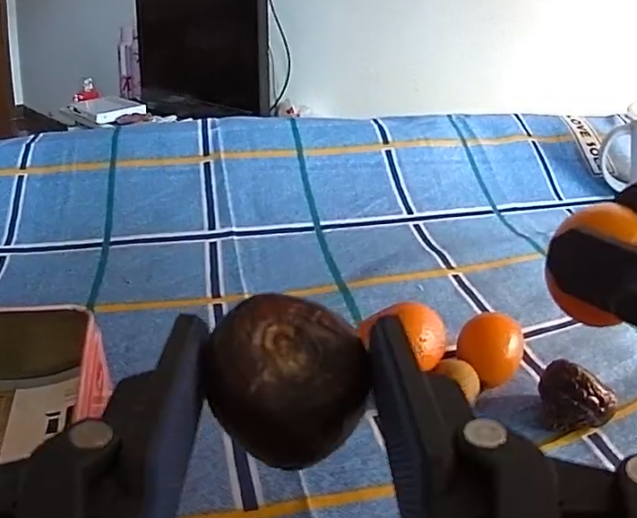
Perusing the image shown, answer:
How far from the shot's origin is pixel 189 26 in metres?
1.760

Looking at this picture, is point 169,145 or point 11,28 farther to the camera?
point 11,28

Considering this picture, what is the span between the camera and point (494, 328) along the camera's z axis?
25.8 centimetres

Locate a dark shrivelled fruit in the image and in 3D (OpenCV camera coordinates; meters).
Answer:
(577,393), at (0.111, 0.060, 0.213)

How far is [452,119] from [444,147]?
0.151ft

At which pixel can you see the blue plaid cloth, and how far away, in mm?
(303,197), 426 mm

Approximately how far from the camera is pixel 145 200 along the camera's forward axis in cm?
40.2

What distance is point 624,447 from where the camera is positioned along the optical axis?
215 mm

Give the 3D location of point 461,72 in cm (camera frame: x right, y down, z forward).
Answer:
(38.0, -47.8, 133.5)

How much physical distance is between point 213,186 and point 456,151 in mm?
220

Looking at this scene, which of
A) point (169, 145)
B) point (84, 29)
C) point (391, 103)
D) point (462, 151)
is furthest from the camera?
point (84, 29)

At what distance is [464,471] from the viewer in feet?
0.255

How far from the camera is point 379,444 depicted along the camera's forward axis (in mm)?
227

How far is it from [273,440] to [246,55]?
65.32 inches

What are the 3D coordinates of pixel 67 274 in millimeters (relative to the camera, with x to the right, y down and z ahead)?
(-168, 14, 342)

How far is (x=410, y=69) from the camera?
1.438m

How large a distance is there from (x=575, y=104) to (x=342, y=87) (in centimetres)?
73.0

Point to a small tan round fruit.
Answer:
[460,375]

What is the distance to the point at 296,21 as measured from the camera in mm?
1651

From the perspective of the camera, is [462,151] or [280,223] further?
[462,151]
